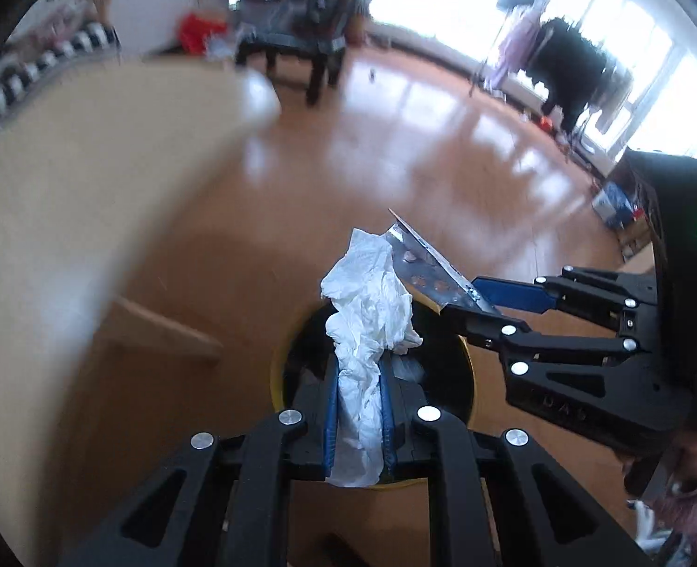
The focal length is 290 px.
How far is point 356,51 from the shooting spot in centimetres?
188.9

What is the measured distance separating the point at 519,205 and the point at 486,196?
229 mm

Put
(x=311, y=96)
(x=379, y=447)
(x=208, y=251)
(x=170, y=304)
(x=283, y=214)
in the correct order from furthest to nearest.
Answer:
1. (x=311, y=96)
2. (x=283, y=214)
3. (x=208, y=251)
4. (x=170, y=304)
5. (x=379, y=447)

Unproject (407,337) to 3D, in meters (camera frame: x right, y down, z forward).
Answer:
(0.025, 0.023, 0.119)

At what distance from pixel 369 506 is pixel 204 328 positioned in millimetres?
506

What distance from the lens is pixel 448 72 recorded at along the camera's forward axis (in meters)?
2.32

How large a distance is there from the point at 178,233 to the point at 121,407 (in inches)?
17.14

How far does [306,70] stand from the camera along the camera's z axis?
4.319 feet

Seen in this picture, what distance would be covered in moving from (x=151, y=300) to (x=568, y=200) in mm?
2216

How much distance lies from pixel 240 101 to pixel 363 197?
2.224 feet

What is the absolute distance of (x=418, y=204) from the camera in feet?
2.95

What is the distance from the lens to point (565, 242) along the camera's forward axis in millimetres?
1134

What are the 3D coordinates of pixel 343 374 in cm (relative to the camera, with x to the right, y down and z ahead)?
(-0.2, 3.3, 10.1)

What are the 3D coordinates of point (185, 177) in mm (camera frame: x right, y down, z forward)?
(-93, -61, 137)

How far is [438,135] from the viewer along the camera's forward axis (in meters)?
1.25

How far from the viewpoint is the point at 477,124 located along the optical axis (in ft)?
5.13

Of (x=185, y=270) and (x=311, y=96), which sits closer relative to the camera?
(x=185, y=270)

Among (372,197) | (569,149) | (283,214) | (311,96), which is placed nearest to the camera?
(283,214)

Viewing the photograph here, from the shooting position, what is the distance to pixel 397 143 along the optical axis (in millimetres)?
1087

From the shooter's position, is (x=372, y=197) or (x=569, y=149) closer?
(x=372, y=197)

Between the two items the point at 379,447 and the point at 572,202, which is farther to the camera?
the point at 572,202

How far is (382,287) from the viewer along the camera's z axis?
0.12m

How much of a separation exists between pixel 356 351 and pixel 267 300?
20.70 inches
